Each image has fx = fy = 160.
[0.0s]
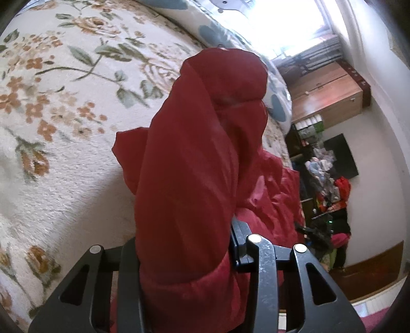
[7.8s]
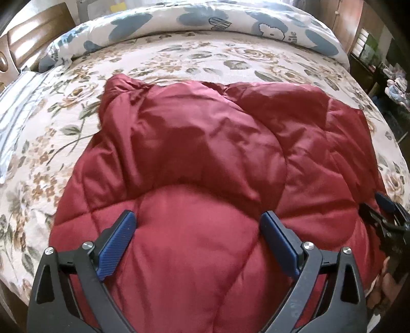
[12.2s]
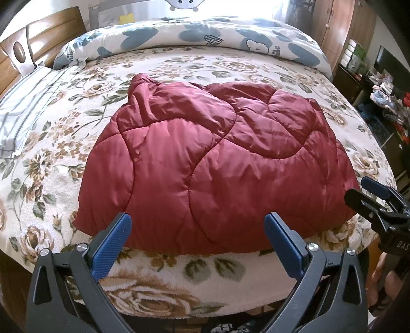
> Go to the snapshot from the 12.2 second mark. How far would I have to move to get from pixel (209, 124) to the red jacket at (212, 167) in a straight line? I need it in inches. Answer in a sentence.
distance from pixel (209, 124) to the red jacket at (212, 167) is roughly 2.8 in
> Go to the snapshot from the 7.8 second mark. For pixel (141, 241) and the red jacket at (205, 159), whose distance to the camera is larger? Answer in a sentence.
Given pixel (141, 241) and the red jacket at (205, 159), the farther one from the lens is the red jacket at (205, 159).
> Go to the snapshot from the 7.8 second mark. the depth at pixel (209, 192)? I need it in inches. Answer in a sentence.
Pixel (209, 192) lies at roughly 4.2 in from the camera.
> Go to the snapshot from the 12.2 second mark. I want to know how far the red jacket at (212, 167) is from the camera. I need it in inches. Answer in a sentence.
Seen from the camera, the red jacket at (212, 167) lies at a depth of 6.8 in.
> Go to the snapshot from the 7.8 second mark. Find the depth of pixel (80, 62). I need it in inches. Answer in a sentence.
The depth of pixel (80, 62) is 18.6 in.
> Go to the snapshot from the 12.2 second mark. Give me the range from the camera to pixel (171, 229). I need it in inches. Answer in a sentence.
In camera coordinates, pixel (171, 229) has a depth of 6.0 in.
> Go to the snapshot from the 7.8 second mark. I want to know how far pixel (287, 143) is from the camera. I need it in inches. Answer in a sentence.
By my estimate, pixel (287, 143) is 4.8 in from the camera.
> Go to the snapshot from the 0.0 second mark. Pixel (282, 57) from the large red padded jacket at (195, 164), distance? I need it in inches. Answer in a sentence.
Pixel (282, 57) and the large red padded jacket at (195, 164) are 75.2 in apart.
